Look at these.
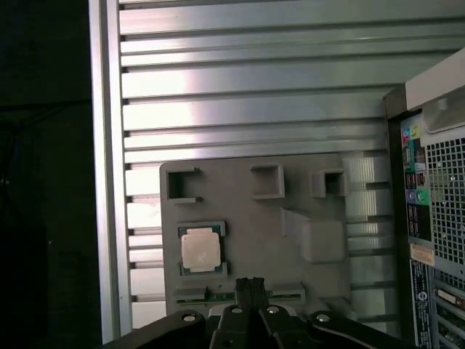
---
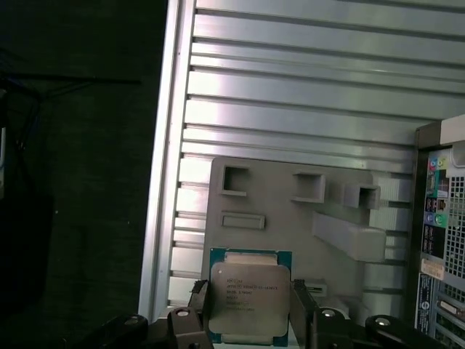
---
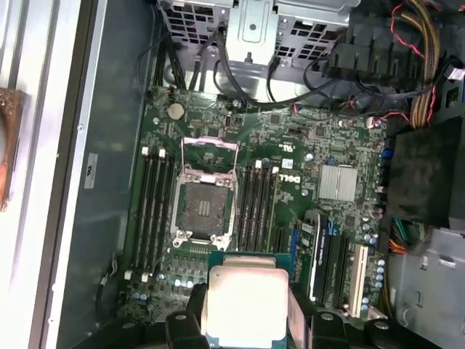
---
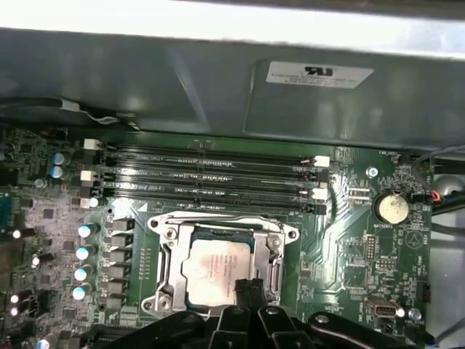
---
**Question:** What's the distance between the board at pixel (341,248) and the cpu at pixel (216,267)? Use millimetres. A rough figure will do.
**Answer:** About 87 mm

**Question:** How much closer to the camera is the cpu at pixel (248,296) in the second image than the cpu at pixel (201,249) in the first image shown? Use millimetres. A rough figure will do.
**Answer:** 171 mm

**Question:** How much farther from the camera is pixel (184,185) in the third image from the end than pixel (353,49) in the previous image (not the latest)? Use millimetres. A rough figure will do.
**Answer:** 98 mm

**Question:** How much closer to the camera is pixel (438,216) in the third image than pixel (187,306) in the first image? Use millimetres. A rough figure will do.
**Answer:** 60 mm

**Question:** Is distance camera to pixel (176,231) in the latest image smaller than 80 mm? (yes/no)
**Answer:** No

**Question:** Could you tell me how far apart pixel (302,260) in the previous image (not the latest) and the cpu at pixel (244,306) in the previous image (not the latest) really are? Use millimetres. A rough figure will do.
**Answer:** About 176 mm

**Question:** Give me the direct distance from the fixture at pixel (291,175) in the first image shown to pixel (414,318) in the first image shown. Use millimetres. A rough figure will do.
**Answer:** About 214 mm

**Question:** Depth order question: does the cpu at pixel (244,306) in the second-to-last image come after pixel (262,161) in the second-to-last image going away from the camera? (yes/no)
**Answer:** No

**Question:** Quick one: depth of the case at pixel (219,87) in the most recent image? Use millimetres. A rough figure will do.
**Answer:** About 111 mm

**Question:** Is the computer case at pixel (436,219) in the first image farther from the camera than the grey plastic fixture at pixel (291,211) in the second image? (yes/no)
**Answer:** No

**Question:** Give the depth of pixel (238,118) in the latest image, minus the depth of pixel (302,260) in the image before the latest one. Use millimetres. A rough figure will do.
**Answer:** -156 mm

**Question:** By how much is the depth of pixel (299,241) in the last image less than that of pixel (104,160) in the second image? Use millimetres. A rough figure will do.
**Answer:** 990 mm

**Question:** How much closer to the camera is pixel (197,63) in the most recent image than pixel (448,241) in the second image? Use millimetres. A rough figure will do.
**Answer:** 239 mm

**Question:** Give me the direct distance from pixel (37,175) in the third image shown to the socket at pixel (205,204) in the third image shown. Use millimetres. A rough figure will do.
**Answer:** About 225 mm

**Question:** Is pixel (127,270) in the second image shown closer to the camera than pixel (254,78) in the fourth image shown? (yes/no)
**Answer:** No

